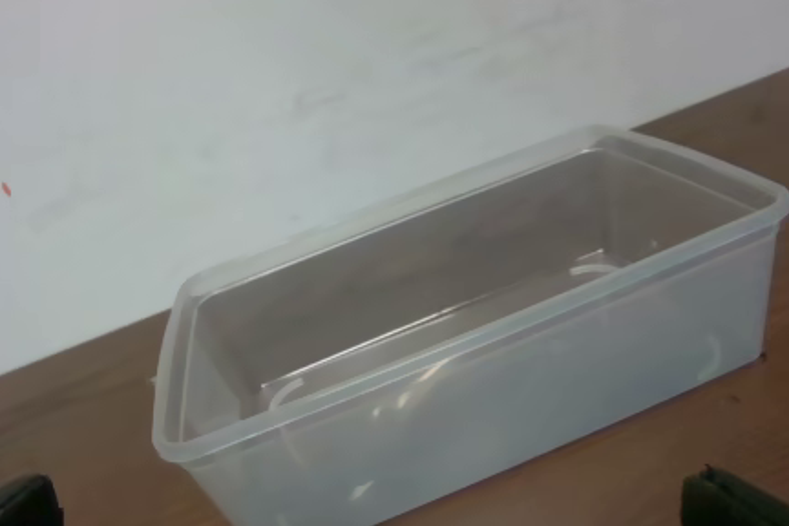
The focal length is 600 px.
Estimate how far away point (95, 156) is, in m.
0.54
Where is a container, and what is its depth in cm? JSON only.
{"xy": [368, 386], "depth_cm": 25.6}
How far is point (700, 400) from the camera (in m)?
0.32
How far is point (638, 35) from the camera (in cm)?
61.6
